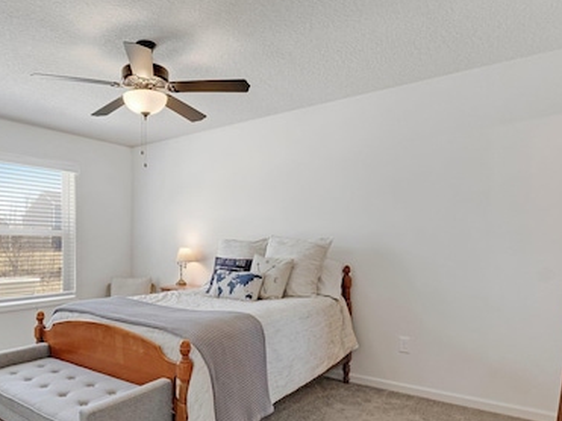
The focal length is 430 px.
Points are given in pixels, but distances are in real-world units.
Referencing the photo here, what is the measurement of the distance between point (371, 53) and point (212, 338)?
2.17 meters

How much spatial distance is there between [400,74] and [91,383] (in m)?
3.08

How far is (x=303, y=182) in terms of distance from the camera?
4147 mm

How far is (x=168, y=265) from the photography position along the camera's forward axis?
5.00m

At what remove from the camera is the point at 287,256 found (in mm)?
3722

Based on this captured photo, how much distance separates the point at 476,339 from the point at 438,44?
2102 mm

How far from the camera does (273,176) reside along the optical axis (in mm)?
4319

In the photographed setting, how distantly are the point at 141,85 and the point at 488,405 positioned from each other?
129 inches

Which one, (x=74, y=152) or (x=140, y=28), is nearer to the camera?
(x=140, y=28)

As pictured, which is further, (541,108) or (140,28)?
(541,108)

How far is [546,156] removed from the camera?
10.7ft

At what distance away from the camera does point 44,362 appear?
2430mm

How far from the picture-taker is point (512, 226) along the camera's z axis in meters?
3.31

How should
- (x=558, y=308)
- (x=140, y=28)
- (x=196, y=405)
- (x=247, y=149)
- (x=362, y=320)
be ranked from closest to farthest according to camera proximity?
(x=196, y=405), (x=140, y=28), (x=558, y=308), (x=362, y=320), (x=247, y=149)

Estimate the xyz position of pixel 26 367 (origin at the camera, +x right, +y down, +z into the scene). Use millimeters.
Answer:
(-1555, 957, 2329)

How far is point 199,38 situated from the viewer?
267 centimetres

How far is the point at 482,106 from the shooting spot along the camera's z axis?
3473mm

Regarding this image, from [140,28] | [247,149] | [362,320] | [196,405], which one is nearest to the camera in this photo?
[196,405]

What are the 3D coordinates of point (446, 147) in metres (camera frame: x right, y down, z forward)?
(1.23, -0.47, 3.58)

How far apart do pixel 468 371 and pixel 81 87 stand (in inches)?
145

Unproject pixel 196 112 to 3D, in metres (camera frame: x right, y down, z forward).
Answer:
(-0.60, -0.66, 2.91)

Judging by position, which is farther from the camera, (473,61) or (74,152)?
(74,152)

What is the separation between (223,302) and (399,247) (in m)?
1.52
